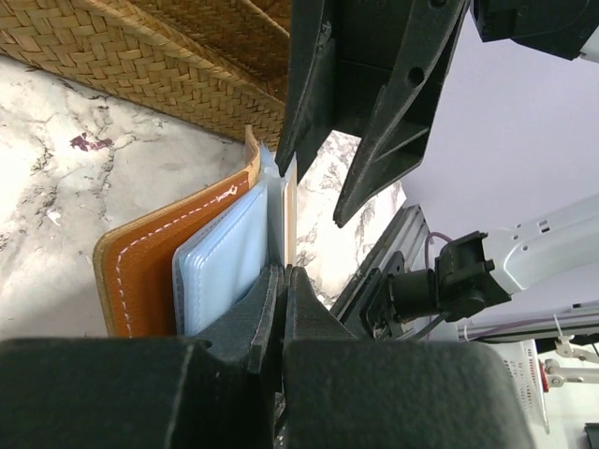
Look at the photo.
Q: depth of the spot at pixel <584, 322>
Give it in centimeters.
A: Approximately 67.6 cm.
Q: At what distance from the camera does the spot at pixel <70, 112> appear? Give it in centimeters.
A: Approximately 20.3 cm.
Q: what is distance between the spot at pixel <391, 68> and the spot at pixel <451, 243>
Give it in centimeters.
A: Approximately 31.2 cm.
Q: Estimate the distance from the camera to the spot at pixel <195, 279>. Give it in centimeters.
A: Approximately 8.2 cm.
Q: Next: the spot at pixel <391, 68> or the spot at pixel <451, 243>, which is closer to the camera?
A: The spot at pixel <391, 68>.
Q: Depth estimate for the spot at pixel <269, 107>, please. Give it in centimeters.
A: Approximately 27.7 cm.
